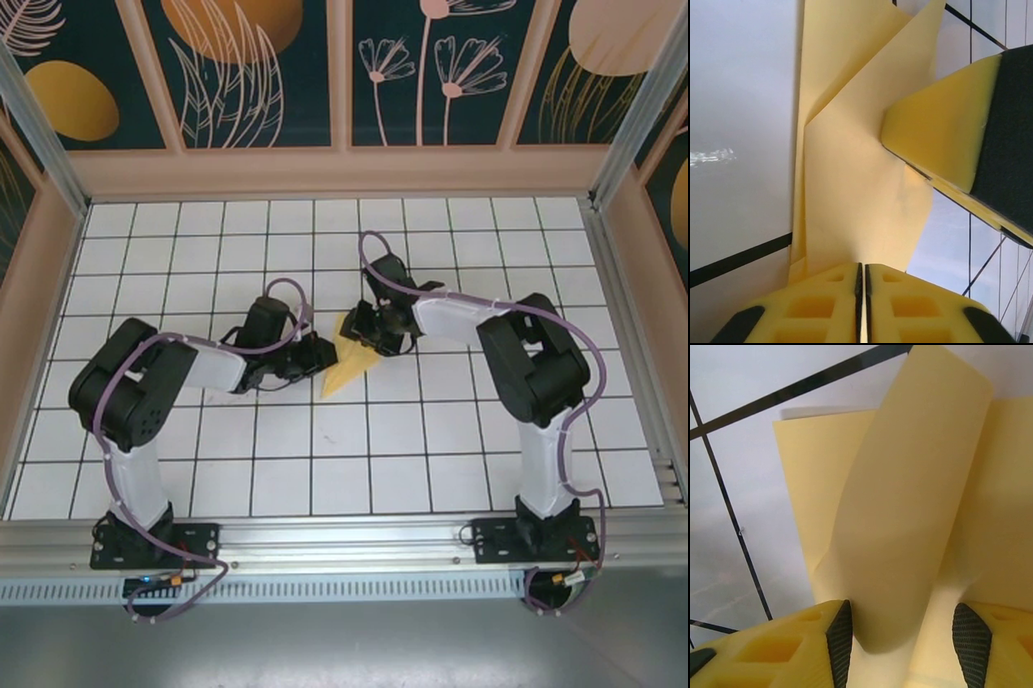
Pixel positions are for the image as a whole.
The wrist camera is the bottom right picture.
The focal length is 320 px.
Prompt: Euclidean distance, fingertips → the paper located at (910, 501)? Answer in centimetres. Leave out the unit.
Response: 3.5

